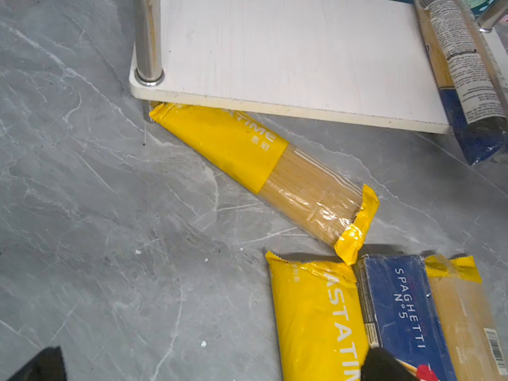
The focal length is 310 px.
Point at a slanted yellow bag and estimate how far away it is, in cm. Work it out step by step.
Location: (319, 199)
Opposite edges: (250, 190), (286, 141)
Size in pixels = sqrt((286 - 250)**2 + (190 - 141)**2) = 61 px
Real size ~ 6.8 cm
Distance from the camera = focal length * real size / size in pixels = 310 * 6.8 / 61 = 34.6 cm
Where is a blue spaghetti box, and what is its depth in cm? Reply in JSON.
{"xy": [399, 314], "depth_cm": 29.4}
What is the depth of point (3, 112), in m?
0.356
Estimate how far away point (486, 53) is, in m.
0.369
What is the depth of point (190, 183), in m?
0.355
